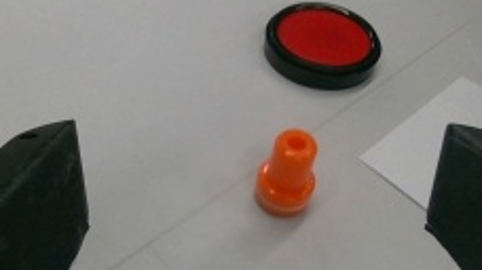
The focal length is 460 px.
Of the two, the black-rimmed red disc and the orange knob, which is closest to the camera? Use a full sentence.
Checking the black-rimmed red disc against the orange knob, the one with less depth is the orange knob.
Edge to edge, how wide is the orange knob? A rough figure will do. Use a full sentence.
Side to side, the width of the orange knob is about 24 mm.
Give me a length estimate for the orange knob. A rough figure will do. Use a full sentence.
Taking its longest dimension, the orange knob measures about 38 mm.
